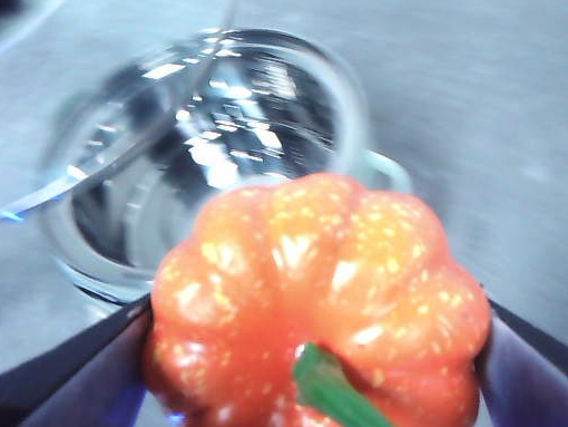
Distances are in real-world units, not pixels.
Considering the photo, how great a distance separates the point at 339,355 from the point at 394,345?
11 mm

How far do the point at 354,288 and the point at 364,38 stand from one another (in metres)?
0.554

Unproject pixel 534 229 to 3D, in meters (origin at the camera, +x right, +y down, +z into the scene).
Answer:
(0.202, 0.013, 0.397)

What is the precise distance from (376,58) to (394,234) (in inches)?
20.03

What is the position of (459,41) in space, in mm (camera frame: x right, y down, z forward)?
(195, -191, 548)

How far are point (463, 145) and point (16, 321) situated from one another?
0.446m

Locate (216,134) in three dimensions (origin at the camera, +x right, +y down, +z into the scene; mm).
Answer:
(-62, -73, 468)

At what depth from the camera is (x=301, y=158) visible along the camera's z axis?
0.447m

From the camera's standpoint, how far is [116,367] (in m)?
0.091

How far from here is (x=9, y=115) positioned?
2.215 ft

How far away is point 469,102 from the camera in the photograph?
0.494 metres

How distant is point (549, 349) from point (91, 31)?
31.20 inches

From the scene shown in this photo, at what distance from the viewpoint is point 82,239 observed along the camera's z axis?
349 mm

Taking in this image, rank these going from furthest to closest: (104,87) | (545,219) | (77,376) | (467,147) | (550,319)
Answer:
1. (467,147)
2. (104,87)
3. (545,219)
4. (550,319)
5. (77,376)

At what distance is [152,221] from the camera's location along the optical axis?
0.455m

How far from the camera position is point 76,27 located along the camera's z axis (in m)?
0.764

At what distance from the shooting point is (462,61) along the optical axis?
0.529 m

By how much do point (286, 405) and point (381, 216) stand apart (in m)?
0.041

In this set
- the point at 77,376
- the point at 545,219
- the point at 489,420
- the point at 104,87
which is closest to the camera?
the point at 489,420

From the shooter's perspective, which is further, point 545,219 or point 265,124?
point 265,124

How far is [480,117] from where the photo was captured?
0.479m

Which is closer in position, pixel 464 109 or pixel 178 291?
pixel 178 291

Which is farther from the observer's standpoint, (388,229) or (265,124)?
(265,124)
